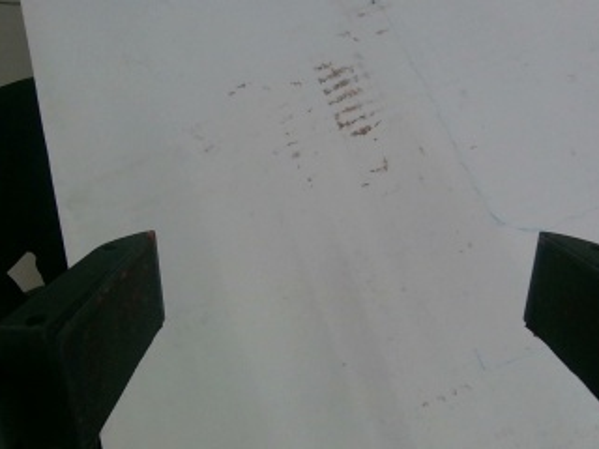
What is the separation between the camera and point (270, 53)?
34.0 cm

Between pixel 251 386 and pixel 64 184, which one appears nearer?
pixel 251 386

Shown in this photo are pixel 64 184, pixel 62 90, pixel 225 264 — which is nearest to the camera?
pixel 225 264

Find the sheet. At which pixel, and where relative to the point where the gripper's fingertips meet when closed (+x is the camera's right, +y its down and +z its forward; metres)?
(283,281), offset (-0.021, 0.034, 0.175)

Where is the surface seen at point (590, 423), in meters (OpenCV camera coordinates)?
(0.184, 0.126, 0.253)

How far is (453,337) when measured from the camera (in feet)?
0.89

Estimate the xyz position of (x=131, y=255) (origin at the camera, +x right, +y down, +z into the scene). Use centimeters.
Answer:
(-3.3, 0.6, 8.2)

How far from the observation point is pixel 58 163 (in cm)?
32.2

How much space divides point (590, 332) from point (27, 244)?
0.55 meters

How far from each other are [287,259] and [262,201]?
0.157 ft

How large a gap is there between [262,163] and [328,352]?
146 millimetres

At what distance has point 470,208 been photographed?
11.65 inches

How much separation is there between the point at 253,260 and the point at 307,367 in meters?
0.08

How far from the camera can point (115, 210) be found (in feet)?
1.01

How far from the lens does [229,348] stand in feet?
0.91

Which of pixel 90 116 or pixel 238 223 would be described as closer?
pixel 238 223

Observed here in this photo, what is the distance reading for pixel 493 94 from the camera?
12.62 inches

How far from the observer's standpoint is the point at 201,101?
0.33 m
